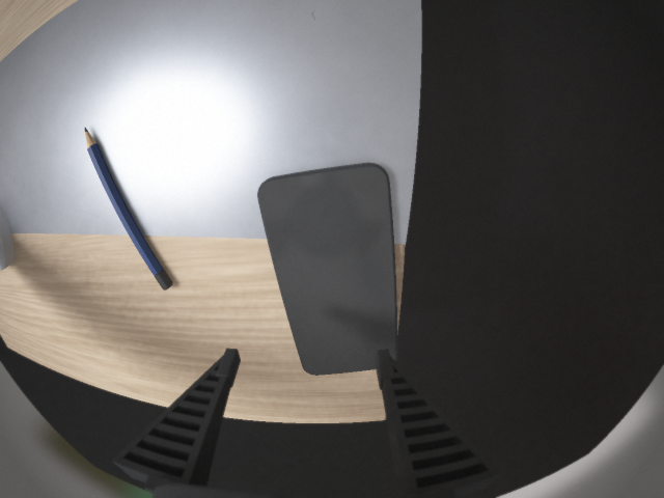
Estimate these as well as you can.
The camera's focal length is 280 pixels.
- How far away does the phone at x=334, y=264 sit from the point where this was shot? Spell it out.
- One hundred sixty-five millimetres.
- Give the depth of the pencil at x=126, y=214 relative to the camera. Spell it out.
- One hundred fifty-four millimetres.
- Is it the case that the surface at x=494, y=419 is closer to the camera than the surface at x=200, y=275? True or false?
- False.
